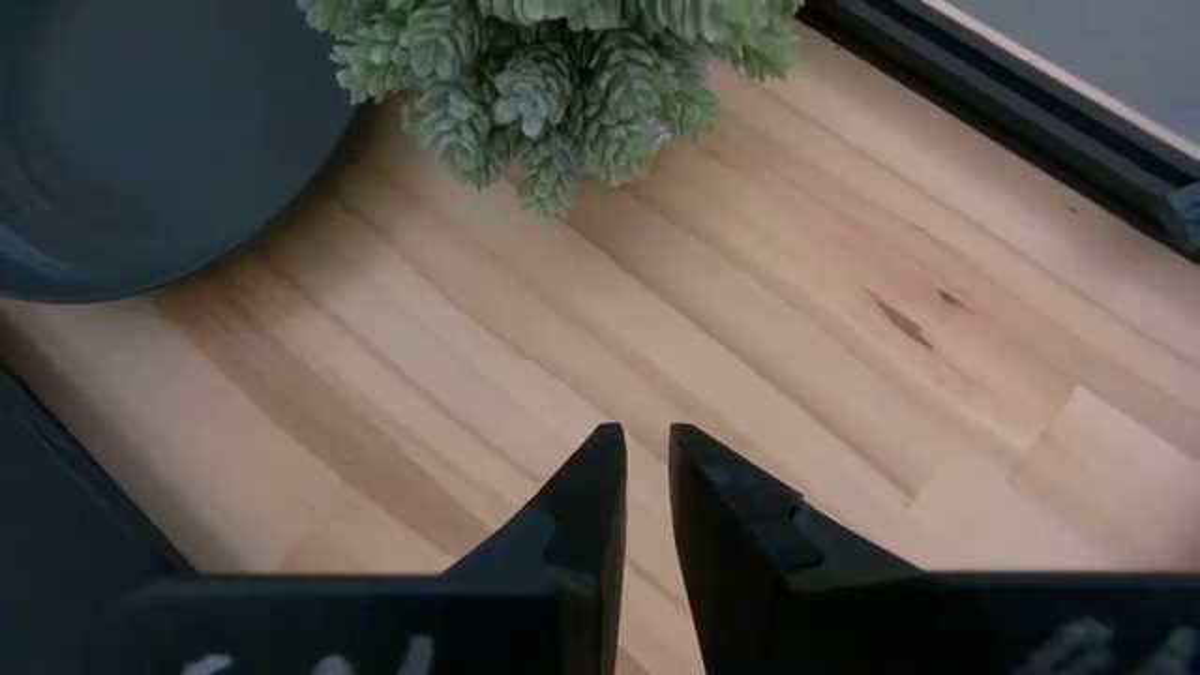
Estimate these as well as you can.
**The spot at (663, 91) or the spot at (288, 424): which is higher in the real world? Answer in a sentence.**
It's the spot at (663, 91).

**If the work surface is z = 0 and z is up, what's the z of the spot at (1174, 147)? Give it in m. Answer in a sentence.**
Its height is 0.015 m.

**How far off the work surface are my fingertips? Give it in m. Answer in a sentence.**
I'd estimate 0.139 m.

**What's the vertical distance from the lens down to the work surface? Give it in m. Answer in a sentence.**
It's 0.251 m up.

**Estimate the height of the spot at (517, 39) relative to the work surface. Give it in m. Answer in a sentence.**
Its height is 0.103 m.

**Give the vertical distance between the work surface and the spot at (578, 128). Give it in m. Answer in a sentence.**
It's 0.087 m up.

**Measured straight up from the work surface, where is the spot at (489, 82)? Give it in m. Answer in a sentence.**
It's 0.101 m up.

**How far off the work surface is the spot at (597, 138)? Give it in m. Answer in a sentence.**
It's 0.088 m up.

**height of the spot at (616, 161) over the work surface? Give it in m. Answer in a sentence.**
It's 0.085 m up.

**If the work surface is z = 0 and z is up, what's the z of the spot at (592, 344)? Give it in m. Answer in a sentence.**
It's 0.000 m up.

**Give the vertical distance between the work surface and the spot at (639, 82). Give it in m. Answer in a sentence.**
It's 0.098 m up.

